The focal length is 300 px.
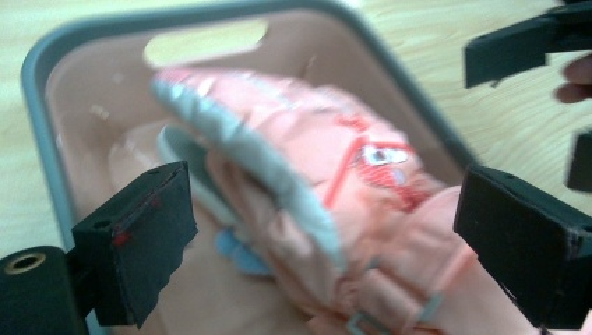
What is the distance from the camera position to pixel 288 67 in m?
0.252

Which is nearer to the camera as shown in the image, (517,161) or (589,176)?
(589,176)

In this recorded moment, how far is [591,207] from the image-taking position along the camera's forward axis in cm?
29.6

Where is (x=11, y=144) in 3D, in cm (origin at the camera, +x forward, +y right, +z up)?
(19.3, -18.2, 1.5)

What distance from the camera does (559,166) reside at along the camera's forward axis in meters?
0.312

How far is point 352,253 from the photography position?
0.365 feet

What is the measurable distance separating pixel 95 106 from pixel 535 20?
0.778ft

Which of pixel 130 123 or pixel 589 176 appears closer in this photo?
pixel 589 176

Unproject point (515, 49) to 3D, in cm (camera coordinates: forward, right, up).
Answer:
(14.8, 10.8, 5.8)

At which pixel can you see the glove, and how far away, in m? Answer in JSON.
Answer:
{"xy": [314, 161], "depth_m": 0.103}

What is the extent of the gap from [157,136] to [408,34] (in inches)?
11.73

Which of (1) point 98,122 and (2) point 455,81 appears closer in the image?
(1) point 98,122

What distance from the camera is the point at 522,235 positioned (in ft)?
0.227

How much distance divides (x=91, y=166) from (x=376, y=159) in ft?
0.510

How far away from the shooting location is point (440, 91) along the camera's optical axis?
1.049ft

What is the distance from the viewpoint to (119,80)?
7.15 inches

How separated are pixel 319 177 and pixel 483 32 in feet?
1.370

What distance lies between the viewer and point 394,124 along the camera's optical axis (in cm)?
20.9
